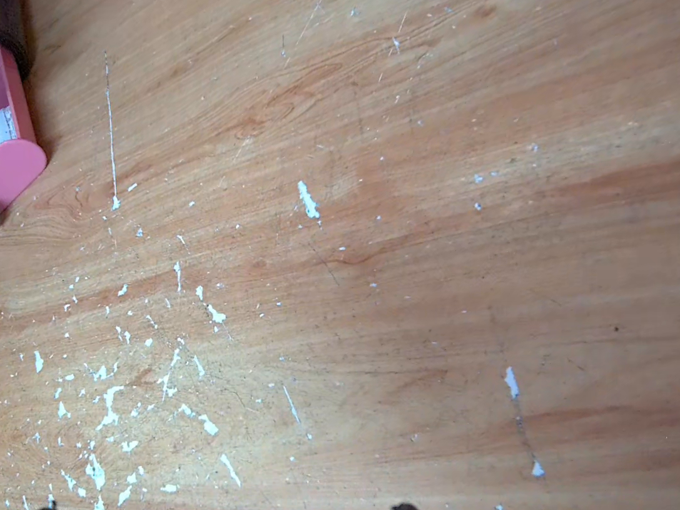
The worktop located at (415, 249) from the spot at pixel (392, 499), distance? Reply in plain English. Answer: A string stretched from the worktop located at (415, 249) to the spot at pixel (392, 499) would measure 4.6 in.
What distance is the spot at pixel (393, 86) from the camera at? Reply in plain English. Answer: Judging by eye, the spot at pixel (393, 86) is 10.9 in from the camera.
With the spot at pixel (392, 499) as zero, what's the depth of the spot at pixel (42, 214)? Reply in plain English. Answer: The difference in camera distance, the spot at pixel (42, 214) minus the spot at pixel (392, 499), is 5.4 in.
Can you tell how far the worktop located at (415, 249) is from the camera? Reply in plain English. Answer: The camera sees the worktop located at (415, 249) at a depth of 9.5 in.
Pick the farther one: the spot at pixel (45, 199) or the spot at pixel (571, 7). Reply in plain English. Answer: From the camera's viewpoint, the farther of the spot at pixel (45, 199) and the spot at pixel (571, 7) is the spot at pixel (45, 199).
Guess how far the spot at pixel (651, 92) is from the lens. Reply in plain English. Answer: The distance between the lens and the spot at pixel (651, 92) is 9.4 in.
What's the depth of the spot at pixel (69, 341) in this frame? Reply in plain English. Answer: Measured from the camera, the spot at pixel (69, 341) is 11.2 in away.
